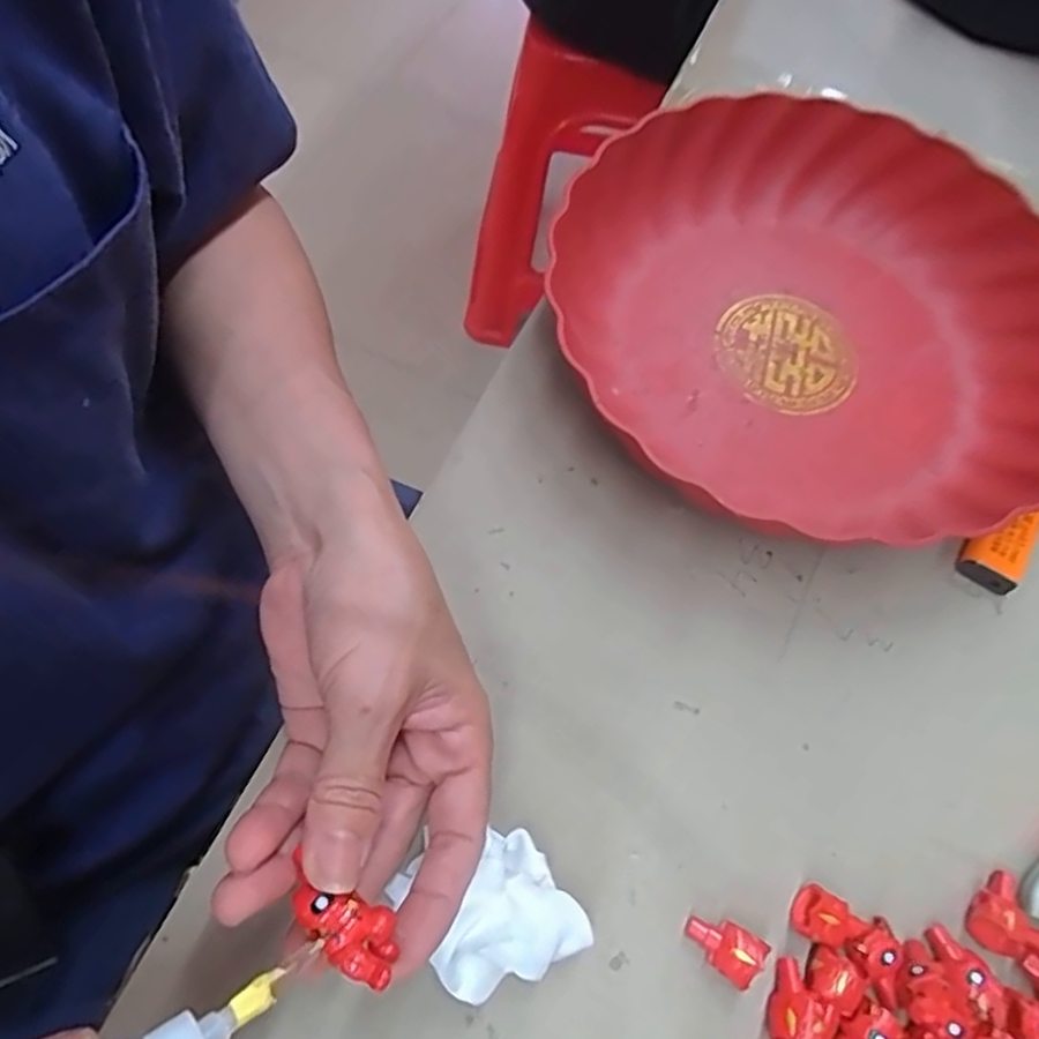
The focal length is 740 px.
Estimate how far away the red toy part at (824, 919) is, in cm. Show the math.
Opposite edges: (794, 895), (861, 936)
True size ≈ 2.7 cm
Apparent size = √((861 − 794)² + (936 − 895)²) = 79 px
Distance from the camera = focal length × true size ÷ apparent size = 740 × 2.7 ÷ 79 = 25.3 cm
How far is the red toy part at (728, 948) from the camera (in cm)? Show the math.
Opposite edges: (689, 917), (760, 972)
True size ≈ 3.0 cm
Apparent size = √((760 − 689)² + (972 − 917)²) = 90 px
Distance from the camera = focal length × true size ÷ apparent size = 740 × 3.0 ÷ 90 = 24.7 cm
